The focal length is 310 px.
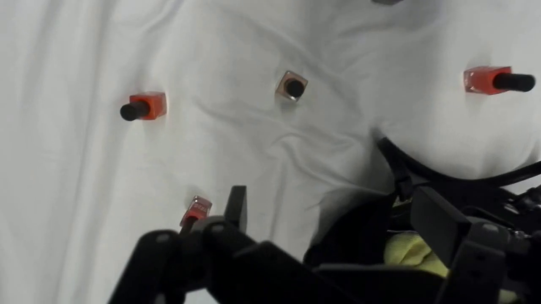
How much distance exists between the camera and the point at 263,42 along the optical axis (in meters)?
0.361

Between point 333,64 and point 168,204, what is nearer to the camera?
point 333,64

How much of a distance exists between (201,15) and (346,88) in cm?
18.9

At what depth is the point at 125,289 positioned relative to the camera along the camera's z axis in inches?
3.31

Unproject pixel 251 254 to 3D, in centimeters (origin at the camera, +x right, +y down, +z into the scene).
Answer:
(-0.6, 3.0, 9.2)

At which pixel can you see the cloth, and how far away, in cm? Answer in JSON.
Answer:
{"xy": [412, 251], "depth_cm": 39.6}

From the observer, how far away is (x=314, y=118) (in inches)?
15.25

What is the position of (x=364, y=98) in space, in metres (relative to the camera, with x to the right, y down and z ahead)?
(0.114, -0.068, 0.381)

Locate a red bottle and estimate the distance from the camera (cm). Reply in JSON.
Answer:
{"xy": [198, 209], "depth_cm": 39.0}

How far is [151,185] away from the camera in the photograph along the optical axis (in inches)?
16.08

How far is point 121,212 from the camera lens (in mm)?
418

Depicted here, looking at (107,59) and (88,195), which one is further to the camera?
(88,195)

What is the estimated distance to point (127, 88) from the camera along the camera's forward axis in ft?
1.219

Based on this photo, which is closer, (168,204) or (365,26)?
(365,26)

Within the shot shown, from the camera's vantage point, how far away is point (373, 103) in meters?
0.383

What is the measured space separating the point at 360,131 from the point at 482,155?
16.5cm

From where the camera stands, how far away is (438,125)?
1.288ft

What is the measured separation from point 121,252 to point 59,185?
12.1 cm

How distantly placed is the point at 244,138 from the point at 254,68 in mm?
87
